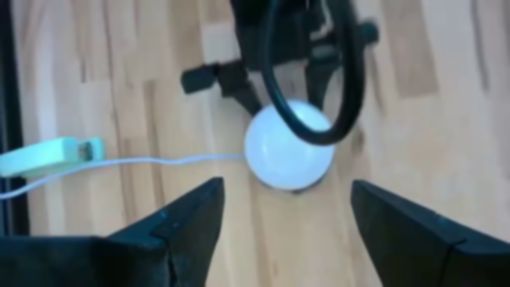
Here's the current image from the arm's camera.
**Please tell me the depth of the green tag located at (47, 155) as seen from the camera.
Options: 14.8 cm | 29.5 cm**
29.5 cm

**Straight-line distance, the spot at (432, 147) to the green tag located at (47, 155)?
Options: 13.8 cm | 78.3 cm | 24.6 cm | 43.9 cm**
43.9 cm

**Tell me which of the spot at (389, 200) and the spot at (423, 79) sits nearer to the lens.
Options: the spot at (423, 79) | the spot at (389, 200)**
the spot at (389, 200)

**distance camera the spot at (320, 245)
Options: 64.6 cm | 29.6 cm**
29.6 cm

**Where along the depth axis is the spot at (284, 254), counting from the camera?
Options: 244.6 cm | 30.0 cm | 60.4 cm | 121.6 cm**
30.0 cm

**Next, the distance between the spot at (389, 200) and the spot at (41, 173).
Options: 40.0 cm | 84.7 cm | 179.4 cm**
40.0 cm

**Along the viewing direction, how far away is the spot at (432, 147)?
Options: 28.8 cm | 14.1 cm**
28.8 cm

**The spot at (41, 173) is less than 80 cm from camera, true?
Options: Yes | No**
Yes

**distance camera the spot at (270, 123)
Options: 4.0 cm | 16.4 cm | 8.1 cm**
16.4 cm

